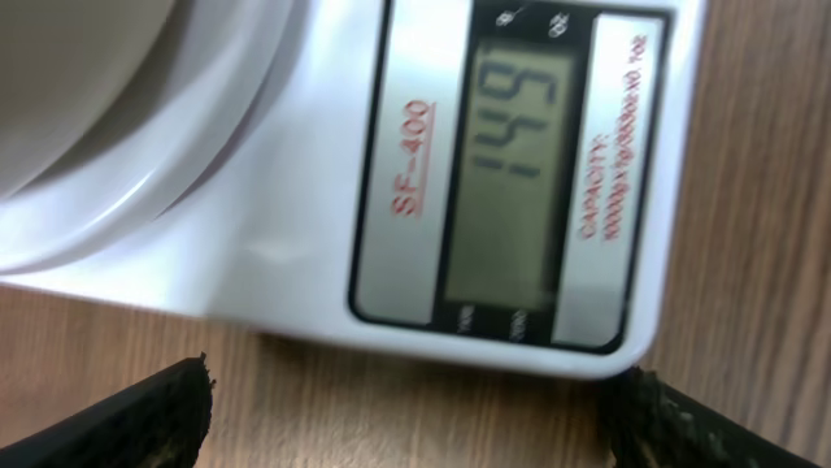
The displacement from the fingertips to the white scale at (425, 213) in the end-effector frame is 0 centimeters to the right, 4 centimeters up and 1 centimeter forward.
